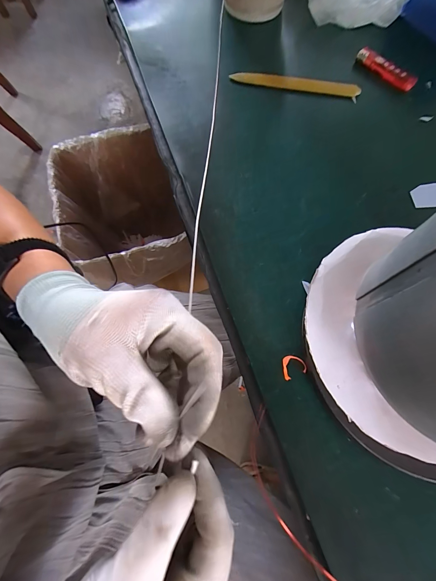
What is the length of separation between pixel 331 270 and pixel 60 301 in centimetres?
22.1

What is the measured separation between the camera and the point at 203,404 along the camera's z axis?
0.14 m

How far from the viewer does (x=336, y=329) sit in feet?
0.75

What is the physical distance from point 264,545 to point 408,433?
0.28 metres

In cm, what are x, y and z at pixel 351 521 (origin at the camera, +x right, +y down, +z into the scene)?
(9.6, 16.6, 19.2)

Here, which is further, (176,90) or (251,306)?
(176,90)

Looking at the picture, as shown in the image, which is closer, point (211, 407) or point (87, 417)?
point (211, 407)

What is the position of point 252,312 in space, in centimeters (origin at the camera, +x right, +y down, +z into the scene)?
(3.2, 2.1, 24.8)

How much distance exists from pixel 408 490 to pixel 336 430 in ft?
0.20

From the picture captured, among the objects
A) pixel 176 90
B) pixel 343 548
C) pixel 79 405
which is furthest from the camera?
pixel 176 90

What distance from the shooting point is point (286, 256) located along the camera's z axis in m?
0.27

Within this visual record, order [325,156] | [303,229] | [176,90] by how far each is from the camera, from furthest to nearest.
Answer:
1. [176,90]
2. [325,156]
3. [303,229]

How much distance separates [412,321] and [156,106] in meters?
0.38

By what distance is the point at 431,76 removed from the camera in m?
0.36

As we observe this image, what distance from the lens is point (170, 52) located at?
36.5 centimetres

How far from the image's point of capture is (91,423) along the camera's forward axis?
24.8cm

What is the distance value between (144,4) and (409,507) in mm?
685

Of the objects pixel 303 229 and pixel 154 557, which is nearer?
pixel 154 557

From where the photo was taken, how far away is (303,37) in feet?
1.31

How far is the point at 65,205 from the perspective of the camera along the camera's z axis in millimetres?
696

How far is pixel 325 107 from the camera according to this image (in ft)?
1.13

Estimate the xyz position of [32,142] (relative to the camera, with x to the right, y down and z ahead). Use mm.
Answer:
(-884, -707, 1274)

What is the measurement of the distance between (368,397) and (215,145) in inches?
12.17
